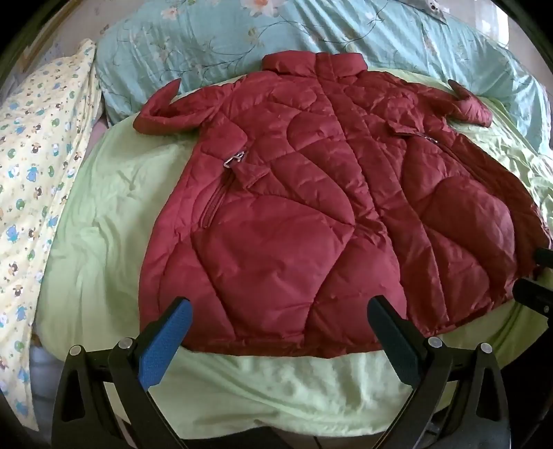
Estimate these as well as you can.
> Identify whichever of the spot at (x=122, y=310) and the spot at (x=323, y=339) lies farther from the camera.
the spot at (x=122, y=310)
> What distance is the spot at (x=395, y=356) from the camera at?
7.2 centimetres
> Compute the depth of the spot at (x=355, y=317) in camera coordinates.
15.8 centimetres
